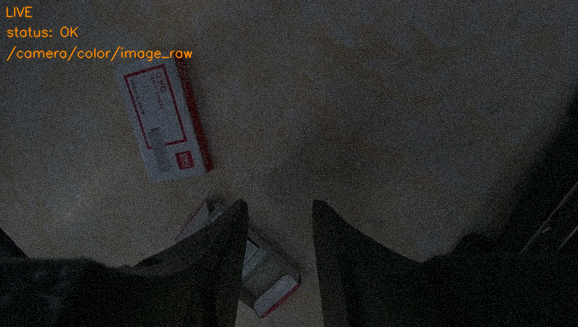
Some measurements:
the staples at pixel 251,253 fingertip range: 1.8 inches.
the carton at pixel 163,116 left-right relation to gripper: Left.
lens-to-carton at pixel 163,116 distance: 6.4 inches.
